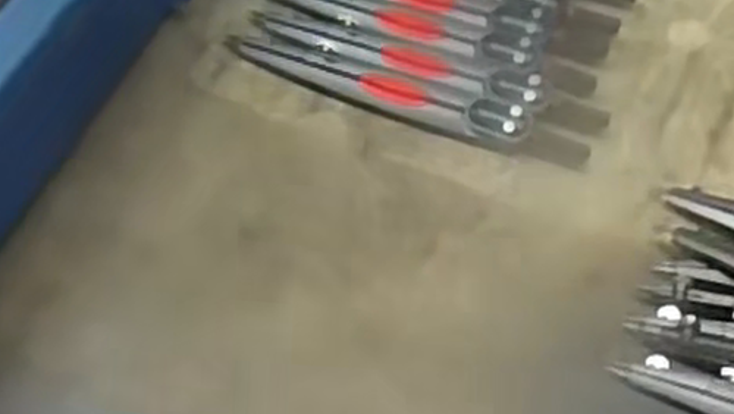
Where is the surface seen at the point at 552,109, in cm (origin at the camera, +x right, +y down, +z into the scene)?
(6.3, -3.3, 38.2)

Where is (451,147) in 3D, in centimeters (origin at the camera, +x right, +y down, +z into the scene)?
(2.9, -2.0, 38.6)

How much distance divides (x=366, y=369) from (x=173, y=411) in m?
0.057

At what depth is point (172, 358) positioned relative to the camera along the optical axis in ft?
1.109

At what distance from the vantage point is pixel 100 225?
0.363 metres

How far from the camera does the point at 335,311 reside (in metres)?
0.348

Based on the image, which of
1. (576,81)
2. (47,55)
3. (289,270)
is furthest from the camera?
(576,81)

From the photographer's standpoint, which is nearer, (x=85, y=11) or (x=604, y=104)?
(x=85, y=11)

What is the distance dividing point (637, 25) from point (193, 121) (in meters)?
0.165

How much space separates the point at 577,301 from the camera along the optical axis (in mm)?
350

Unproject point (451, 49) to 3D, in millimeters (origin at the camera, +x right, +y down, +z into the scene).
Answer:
(30, -56, 402)

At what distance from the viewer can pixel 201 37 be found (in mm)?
410

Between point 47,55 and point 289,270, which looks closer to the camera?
point 47,55

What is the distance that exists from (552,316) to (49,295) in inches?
6.04

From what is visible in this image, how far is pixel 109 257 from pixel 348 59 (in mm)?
109

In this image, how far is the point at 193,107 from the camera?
0.392 m

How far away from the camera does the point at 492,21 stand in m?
0.406

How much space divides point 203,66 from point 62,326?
0.359 ft

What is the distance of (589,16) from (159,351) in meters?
0.194

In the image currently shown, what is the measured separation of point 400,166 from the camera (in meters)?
0.382

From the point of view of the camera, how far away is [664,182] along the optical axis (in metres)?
0.376

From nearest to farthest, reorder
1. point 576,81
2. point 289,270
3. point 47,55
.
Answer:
point 47,55 → point 289,270 → point 576,81

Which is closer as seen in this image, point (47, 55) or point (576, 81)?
point (47, 55)
